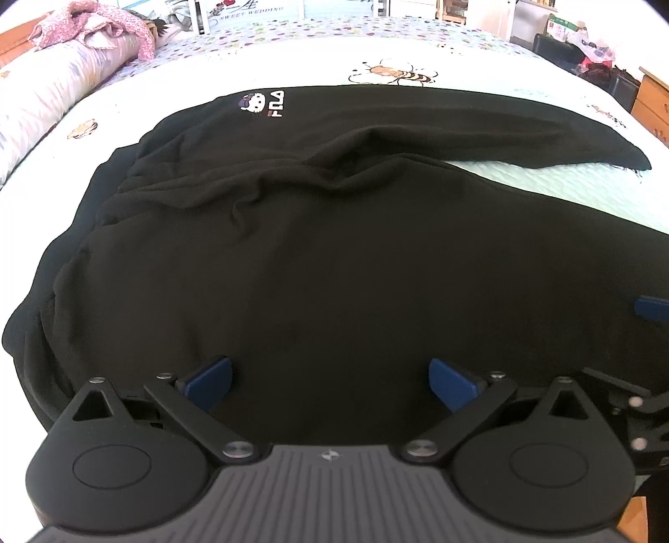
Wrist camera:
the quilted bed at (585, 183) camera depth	23.4 cm.
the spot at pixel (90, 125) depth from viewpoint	38.8 cm.
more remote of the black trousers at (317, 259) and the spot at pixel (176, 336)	The black trousers at (317, 259).
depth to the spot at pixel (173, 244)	18.1 cm.
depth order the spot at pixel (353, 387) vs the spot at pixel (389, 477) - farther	The spot at pixel (353, 387).
